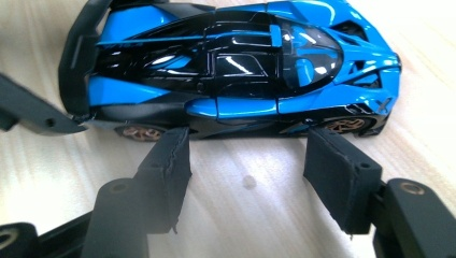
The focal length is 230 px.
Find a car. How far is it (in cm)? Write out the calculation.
Position in the image: (282, 67)
Opposite edges: (59, 70), (400, 70)
Size in the image = 400 − 59 = 341 px
Physical size ≈ 13.6 cm
Distance = focal length × physical size / size in the image = 230 × 13.6 / 341 = 9.2 cm
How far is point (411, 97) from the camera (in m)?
0.12
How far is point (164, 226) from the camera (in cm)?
7.0
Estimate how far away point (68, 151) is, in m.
0.12
